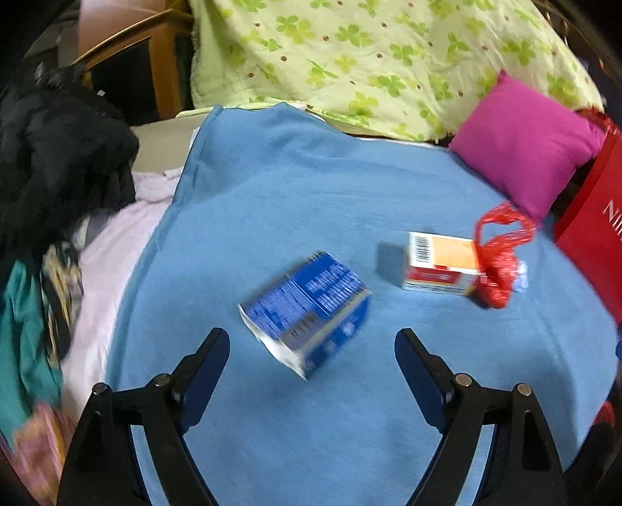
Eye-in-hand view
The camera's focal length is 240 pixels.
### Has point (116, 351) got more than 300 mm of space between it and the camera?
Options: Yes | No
No

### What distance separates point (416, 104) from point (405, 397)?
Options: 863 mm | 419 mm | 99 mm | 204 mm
863 mm

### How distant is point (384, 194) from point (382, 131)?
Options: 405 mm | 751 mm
405 mm

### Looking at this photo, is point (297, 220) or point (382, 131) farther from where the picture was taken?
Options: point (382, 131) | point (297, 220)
point (382, 131)

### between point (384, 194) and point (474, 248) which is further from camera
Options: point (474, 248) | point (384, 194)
point (384, 194)

